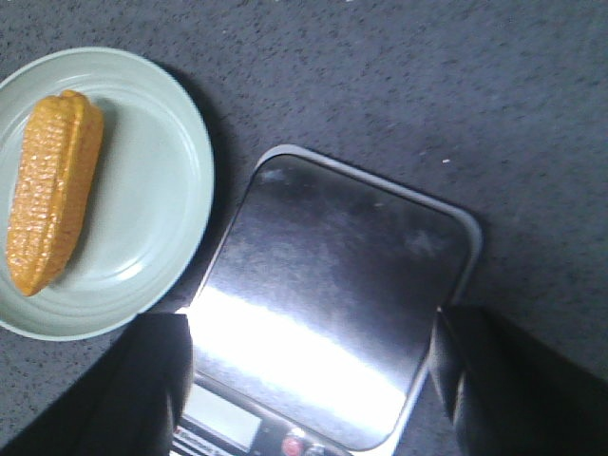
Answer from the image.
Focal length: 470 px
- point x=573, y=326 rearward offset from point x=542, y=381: 21 cm
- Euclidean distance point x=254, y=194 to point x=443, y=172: 13 cm
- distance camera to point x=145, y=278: 32 cm
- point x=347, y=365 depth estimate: 27 cm
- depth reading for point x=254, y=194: 29 cm
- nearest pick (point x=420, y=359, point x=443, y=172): point x=420, y=359
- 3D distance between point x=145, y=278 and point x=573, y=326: 27 cm
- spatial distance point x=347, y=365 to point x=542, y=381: 20 cm
